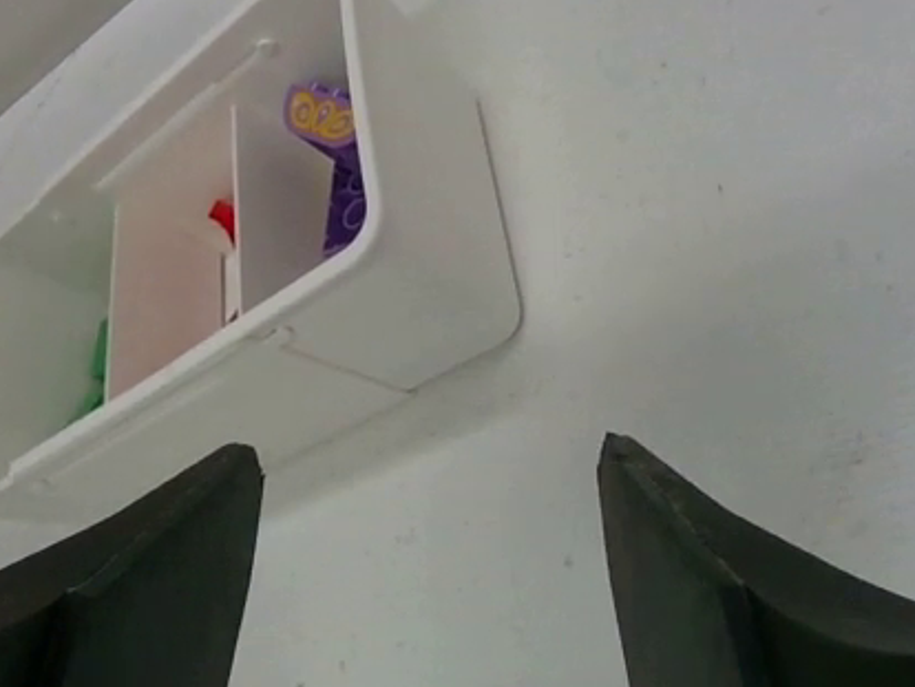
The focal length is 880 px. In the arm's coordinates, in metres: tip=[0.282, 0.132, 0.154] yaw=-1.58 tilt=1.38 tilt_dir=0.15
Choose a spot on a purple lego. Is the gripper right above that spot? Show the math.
Purple lego: pixel (323, 115)
Going straight down, the gripper lands at: (749, 575)
Error right in the picture ~ -0.117 m
Error up in the picture ~ 0.184 m
Picture right, in the arm's axes = (cos(yaw), sin(yaw)) = (cos(-1.58), sin(-1.58)) = (-0.009, -1.000)
Picture up, in the arm's axes = (-sin(yaw), cos(yaw)) = (1.000, -0.009)
Move = error right * picture right + error up * picture up = -0.117 * (-0.009, -1.000) + 0.184 * (1.000, -0.009) = (0.185, 0.115) m
New position = tip + move = (0.282, 0.132) + (0.185, 0.115) = (0.467, 0.247) m
Length of the move = sqrt(0.185**2 + 0.115**2) = 0.218 m
Lined up (within 0.02 m)? 0.218 >= 0.02, so no
